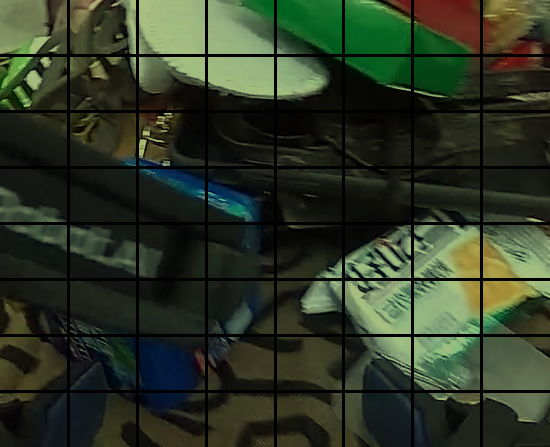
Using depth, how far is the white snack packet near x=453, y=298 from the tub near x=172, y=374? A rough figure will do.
Measured in 3D, the distance from the white snack packet near x=453, y=298 to the tub near x=172, y=374 is 93mm.
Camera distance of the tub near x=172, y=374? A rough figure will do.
The tub near x=172, y=374 sits 176mm from the camera.
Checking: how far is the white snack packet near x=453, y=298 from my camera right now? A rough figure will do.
The camera depth at the white snack packet near x=453, y=298 is 196mm.
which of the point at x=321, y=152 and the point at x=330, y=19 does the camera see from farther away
For the point at x=321, y=152 versus the point at x=330, y=19, the deeper object is the point at x=321, y=152.
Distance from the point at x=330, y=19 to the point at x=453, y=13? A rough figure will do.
The actual distance between the point at x=453, y=13 and the point at x=330, y=19 is close to 70mm.
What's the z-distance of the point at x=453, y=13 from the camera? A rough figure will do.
The point at x=453, y=13 appears at a camera distance of 219mm.
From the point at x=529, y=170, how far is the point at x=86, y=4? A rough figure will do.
The point at x=529, y=170 and the point at x=86, y=4 are 260mm apart.
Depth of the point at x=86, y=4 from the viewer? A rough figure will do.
Measured from the camera, the point at x=86, y=4 is 332mm away.
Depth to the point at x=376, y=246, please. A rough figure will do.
The point at x=376, y=246 has a depth from the camera of 213mm.
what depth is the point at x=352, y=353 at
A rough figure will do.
In camera coordinates, the point at x=352, y=353 has a depth of 207mm.
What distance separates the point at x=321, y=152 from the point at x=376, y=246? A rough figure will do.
Taking depth into account, the point at x=321, y=152 and the point at x=376, y=246 are 38mm apart.
